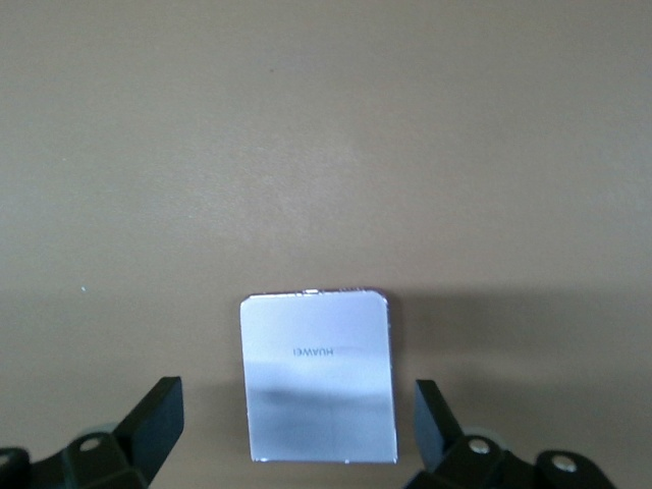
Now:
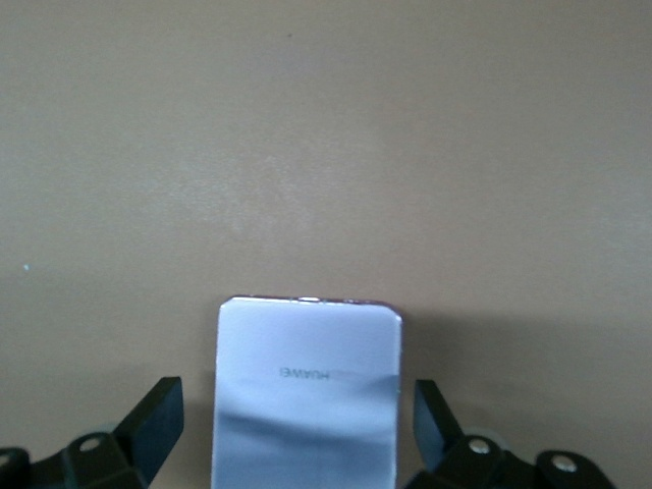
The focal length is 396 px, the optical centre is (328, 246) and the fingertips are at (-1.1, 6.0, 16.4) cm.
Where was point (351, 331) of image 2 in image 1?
[347, 314]
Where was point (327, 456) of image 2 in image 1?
[339, 418]
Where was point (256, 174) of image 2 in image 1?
[257, 192]
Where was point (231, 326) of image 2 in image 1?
[251, 319]
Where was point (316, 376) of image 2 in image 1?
[323, 352]
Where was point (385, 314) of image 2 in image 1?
[373, 297]
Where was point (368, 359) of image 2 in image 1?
[363, 335]
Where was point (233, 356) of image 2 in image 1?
[255, 343]
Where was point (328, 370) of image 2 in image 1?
[332, 347]
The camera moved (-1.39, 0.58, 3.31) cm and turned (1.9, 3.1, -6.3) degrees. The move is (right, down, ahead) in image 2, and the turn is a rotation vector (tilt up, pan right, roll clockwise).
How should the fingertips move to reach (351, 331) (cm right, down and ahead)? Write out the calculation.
Same point in image 1: (347, 314)
Lens distortion: small
With the camera's turn undone = (347, 314) rotated by (-1.9, -3.1, 6.3) degrees = (317, 328)
Shift in x = 317 - 351 = -34 px
Pixels from centre = 317 - 328 = -11 px
Depth = (focal length · move right - pixels from centre · move ahead) / shift = (396 · (-1.39) - (-11) · 3.31) / (-34) = (-550.44 - (-36.41)) / (-34) = -514.03 / (-34) = 15.1 cm
Right of the camera = (x - centre x) · depth / focal length = (351 - 328) · 15.1 / 396 = 0.9 cm
Down from the camera = (y - centre y) · depth / focal length = (331 - 246) · 15.1 / 396 = 3.2 cm
Offset = (right, down, depth) - fingertips = (0.9, 3.2, 15.1) - (-1.1, 6.0, 16.4) = (2.0, -2.8, -1.3) cm
Between the fingers? no
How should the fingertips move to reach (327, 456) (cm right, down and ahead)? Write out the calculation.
Same point in image 1: (339, 418)
Lens distortion: small
With the camera's turn undone = (339, 418) rotated by (-1.9, -3.1, 6.3) degrees = (298, 433)
Shift in x = 298 - 327 = -29 px
Pixels from centre = 298 - 328 = -30 px
Depth = (focal length · move right - pixels from centre · move ahead) / shift = (396 · (-1.39) - (-30) · 3.31) / (-29) = (-550.44 - (-99.3)) / (-29) = -451.14 / (-29) = 15.6 cm
Right of the camera = (x - centre x) · depth / focal length = (327 - 328) · 15.6 / 396 = 0.0 cm
Down from the camera = (y - centre y) · depth / focal length = (456 - 246) · 15.6 / 396 = 8.3 cm
Offset = (right, down, depth) - fingertips = (0.0, 8.3, 15.6) - (-1.1, 6.0, 16.4) = (1.1, 2.3, -0.8) cm
Between the fingers? no
